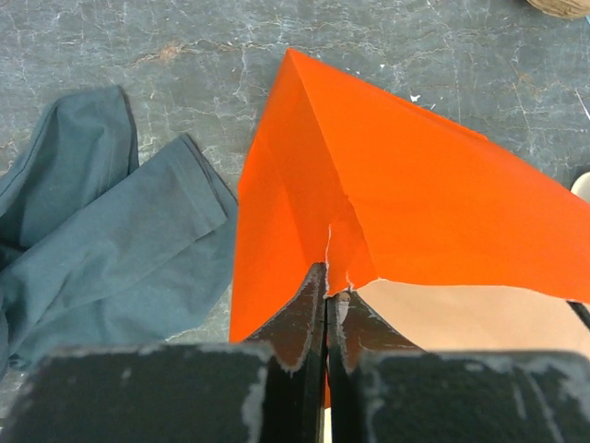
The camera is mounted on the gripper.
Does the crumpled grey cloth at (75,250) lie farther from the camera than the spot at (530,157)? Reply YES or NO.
NO
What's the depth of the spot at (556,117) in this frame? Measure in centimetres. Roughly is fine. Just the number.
43
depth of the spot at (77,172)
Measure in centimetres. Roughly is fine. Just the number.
33
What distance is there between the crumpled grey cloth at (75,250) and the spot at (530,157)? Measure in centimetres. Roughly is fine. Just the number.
46
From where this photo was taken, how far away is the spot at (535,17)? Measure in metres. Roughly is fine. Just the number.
0.40
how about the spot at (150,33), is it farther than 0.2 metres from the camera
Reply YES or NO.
YES
